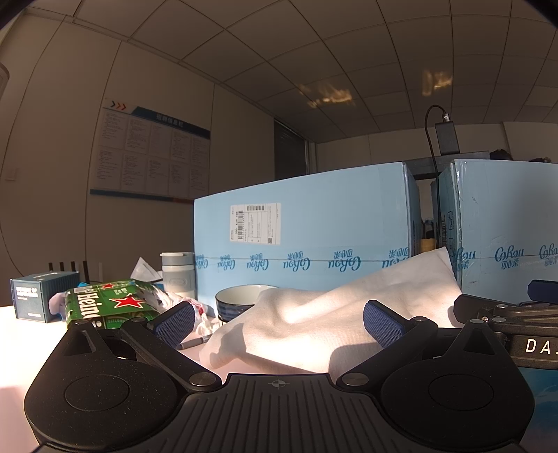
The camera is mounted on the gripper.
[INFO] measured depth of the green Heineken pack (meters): 0.34
